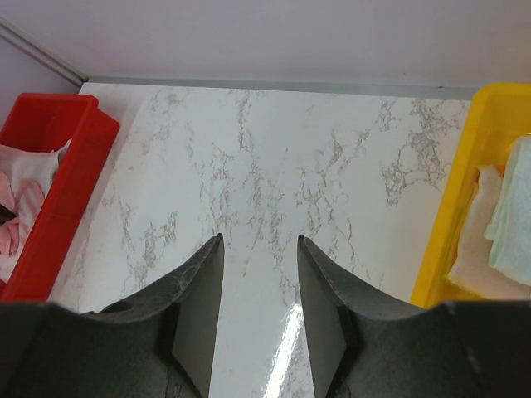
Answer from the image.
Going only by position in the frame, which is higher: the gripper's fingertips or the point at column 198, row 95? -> The point at column 198, row 95.
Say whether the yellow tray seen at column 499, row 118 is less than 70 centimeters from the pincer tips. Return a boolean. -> true
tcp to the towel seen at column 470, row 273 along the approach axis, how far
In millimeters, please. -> About 50 millimeters.
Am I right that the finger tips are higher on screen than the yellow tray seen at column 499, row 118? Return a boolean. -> False.
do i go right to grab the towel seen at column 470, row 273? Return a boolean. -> true
